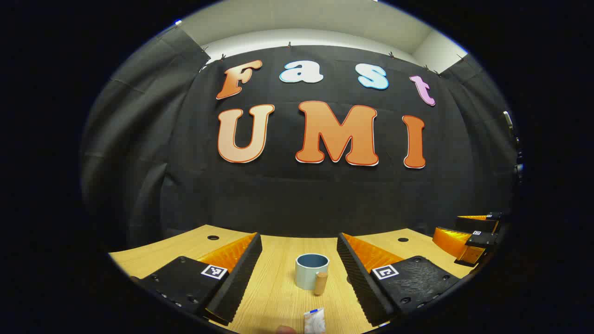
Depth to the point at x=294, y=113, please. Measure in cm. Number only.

63.5

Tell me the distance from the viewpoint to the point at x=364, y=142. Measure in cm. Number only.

59.0

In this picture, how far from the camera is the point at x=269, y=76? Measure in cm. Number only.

64.4

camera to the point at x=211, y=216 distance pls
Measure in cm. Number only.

64.4

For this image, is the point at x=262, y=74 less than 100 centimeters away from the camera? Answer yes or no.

Yes

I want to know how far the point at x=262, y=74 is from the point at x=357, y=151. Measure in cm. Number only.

68.3

